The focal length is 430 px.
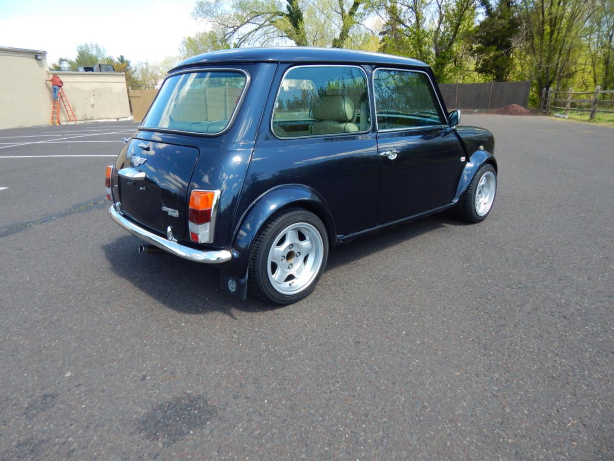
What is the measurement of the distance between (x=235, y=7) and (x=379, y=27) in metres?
12.2

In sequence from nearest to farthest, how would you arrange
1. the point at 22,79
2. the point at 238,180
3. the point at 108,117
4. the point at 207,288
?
the point at 238,180
the point at 207,288
the point at 22,79
the point at 108,117

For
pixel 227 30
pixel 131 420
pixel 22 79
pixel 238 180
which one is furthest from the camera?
pixel 227 30

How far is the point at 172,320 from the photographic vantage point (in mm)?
2984

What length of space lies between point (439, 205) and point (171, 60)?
5972cm

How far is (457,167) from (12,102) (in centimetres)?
2553

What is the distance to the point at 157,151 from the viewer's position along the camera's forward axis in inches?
124

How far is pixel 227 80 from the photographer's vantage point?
10.3 feet

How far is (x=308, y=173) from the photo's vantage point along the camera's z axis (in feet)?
10.3

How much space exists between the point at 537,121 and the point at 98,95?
984 inches

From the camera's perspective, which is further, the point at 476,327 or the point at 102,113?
the point at 102,113

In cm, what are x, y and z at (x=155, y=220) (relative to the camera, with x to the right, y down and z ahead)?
(-109, -8, 315)

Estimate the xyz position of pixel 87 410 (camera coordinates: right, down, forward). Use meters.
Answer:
(-1.10, 0.90, 2.17)

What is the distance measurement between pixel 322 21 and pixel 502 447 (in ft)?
107

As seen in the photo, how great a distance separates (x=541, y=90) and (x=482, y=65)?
8931 millimetres

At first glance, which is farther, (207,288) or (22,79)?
(22,79)

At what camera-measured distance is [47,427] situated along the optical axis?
81.0 inches

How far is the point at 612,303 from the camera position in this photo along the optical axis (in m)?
3.17

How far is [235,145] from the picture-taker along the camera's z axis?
9.38 ft

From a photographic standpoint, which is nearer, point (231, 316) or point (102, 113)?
point (231, 316)

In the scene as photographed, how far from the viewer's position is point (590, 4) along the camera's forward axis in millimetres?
24375

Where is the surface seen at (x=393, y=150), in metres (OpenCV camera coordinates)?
(0.75, -0.68, 3.74)

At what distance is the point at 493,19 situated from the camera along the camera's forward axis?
109 feet
